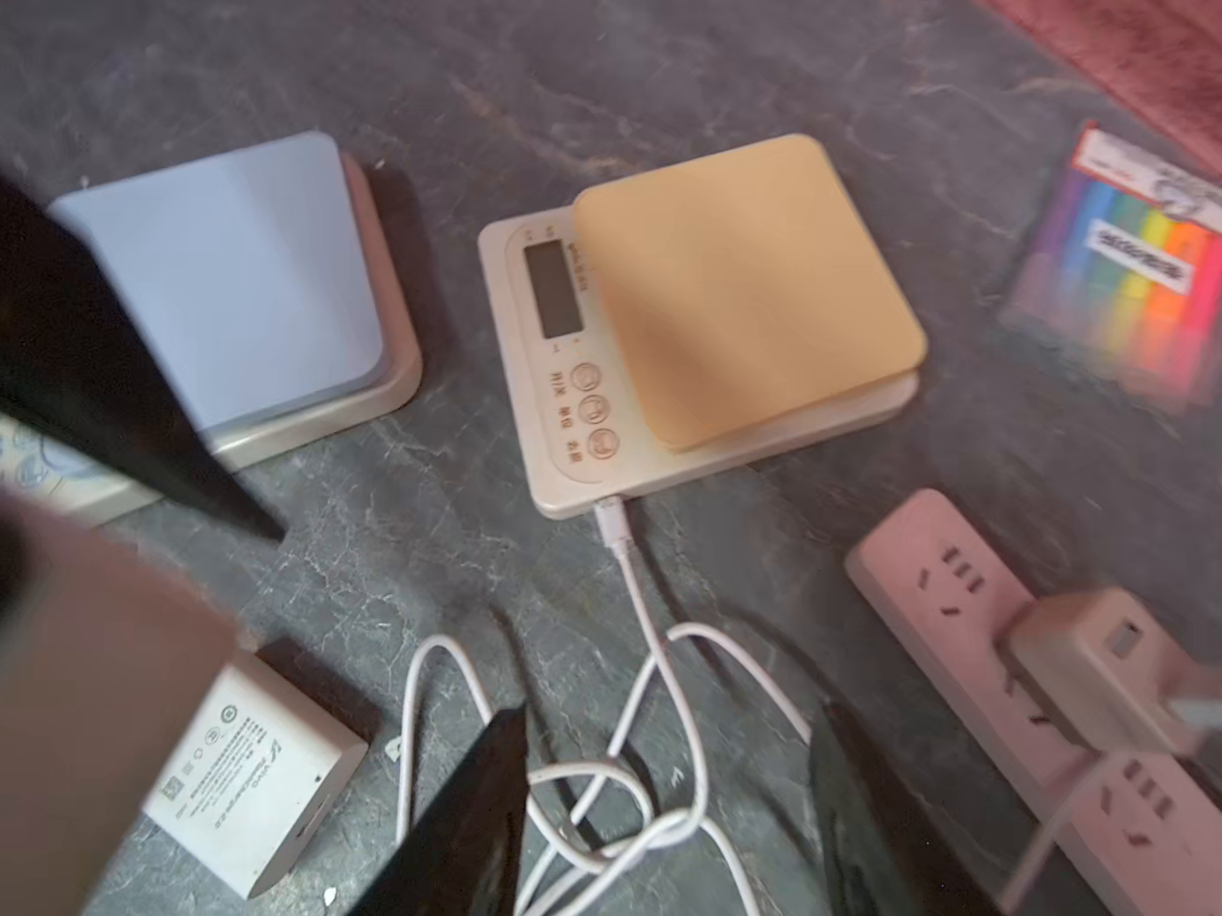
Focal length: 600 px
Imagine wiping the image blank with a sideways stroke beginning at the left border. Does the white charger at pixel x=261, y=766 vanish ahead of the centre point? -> Yes.
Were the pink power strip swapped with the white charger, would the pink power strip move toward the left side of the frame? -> Yes.
